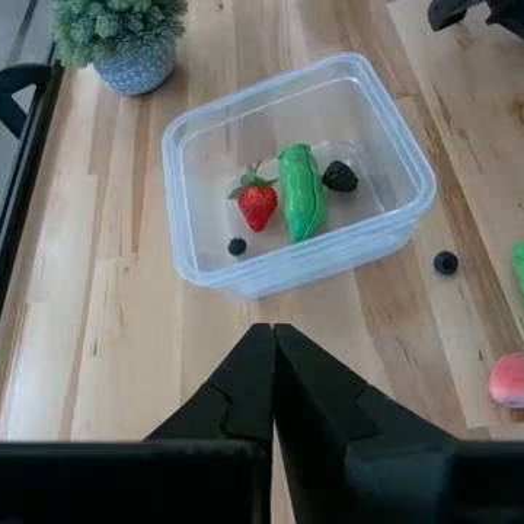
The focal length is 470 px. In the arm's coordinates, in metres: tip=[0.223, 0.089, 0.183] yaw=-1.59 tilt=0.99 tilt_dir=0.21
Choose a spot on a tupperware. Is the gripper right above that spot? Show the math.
Tupperware: pixel (297, 173)
Going straight down, the gripper lands at: (375, 486)
Offset right in the image ~ -0.018 m
Offset up in the image ~ 0.216 m
Image right, in the arm's axes = (cos(yaw), sin(yaw)) = (cos(-1.59), sin(-1.59)) = (-0.019, -1.000)
Image up, in the arm's axes = (-sin(yaw), cos(yaw)) = (1.000, -0.019)
Move = offset right * image right + offset up * image up = -0.018 * (-0.019, -1.000) + 0.216 * (1.000, -0.019) = (0.216, 0.014) m
Target = tip + move = (0.223, 0.089) + (0.216, 0.014) = (0.439, 0.103) m
Distance to move = sqrt(0.216**2 + 0.014**2) = 0.216 m
Lined up (within 0.02 m)? 0.216 >= 0.02, so no
